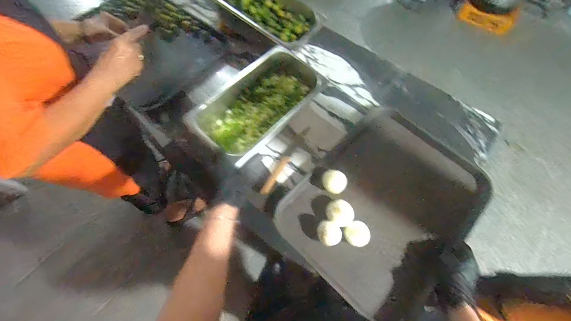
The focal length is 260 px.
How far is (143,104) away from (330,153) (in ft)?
1.856

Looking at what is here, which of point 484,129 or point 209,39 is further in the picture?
point 209,39

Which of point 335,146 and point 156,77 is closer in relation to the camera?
point 335,146

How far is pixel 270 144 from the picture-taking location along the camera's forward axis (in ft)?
2.118

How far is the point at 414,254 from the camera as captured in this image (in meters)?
0.527

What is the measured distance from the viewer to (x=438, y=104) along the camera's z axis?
2.338 ft

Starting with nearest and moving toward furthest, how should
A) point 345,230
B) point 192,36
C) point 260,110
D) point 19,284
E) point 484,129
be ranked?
point 345,230 < point 260,110 < point 484,129 < point 192,36 < point 19,284

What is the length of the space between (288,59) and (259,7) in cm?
23.6

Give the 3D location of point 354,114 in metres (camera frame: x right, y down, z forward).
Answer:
(0.189, -0.126, 0.704)

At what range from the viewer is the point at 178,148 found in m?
0.831

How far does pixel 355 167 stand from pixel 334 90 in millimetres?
234

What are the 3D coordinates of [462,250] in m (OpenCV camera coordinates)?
(0.356, 0.181, 0.515)

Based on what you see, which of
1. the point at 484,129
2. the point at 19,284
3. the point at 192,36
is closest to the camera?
the point at 484,129

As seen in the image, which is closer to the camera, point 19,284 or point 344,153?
point 344,153

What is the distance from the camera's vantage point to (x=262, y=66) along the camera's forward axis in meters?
0.675

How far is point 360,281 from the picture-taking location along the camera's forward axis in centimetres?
52.2

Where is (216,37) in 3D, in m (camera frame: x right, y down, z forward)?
(-0.220, -0.390, 0.812)

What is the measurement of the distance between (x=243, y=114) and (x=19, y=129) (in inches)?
16.14

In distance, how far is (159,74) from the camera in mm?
762

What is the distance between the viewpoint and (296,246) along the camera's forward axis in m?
0.538

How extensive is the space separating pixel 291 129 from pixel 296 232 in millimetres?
265

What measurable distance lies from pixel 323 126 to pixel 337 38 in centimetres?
33.8

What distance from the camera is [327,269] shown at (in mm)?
526
